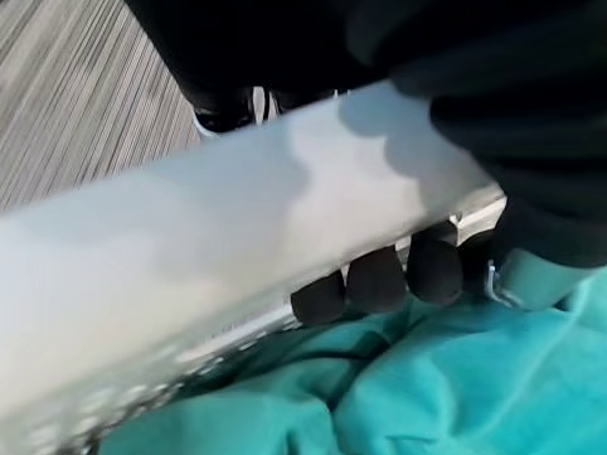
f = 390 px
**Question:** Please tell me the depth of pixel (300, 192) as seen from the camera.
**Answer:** 3 in

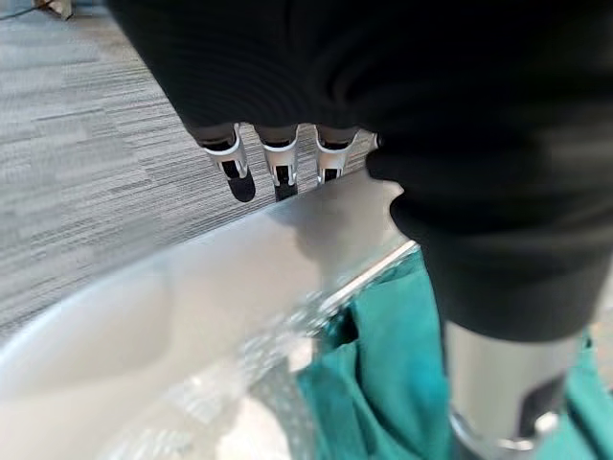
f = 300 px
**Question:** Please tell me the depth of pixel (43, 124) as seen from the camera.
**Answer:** 24 in

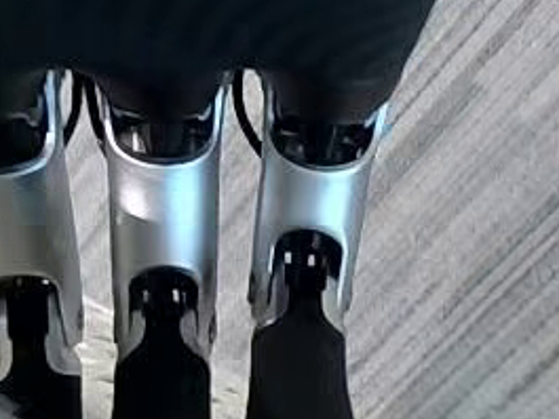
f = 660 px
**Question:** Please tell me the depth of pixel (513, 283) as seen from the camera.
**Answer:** 26 in

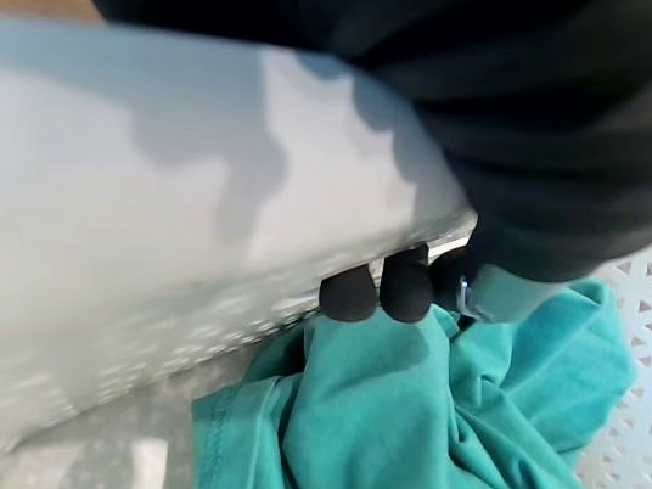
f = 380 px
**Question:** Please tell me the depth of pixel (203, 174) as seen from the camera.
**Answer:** 2 in

